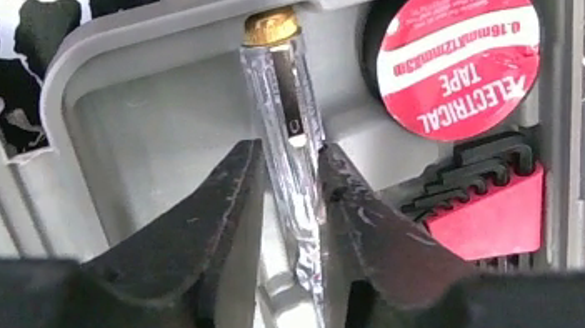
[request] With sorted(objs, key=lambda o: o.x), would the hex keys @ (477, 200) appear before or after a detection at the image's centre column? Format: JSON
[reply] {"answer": "after"}
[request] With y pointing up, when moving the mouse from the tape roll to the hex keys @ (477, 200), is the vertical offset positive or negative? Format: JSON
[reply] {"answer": "negative"}
